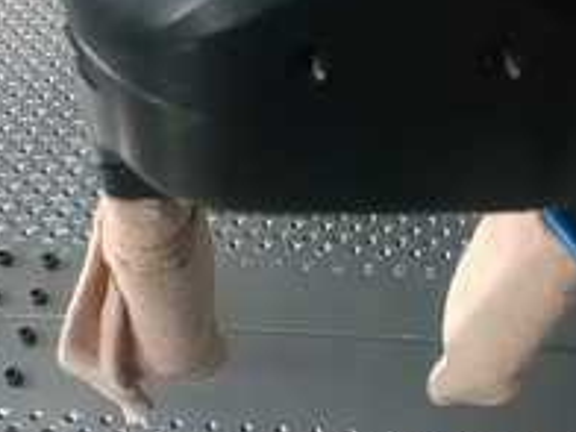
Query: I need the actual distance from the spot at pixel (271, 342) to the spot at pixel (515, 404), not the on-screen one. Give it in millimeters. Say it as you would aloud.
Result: One hundred forty-seven millimetres
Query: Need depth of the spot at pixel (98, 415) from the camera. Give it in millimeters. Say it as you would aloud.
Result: Four hundred ninety-eight millimetres
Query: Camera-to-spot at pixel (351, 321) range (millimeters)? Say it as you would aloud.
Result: Five hundred forty-seven millimetres
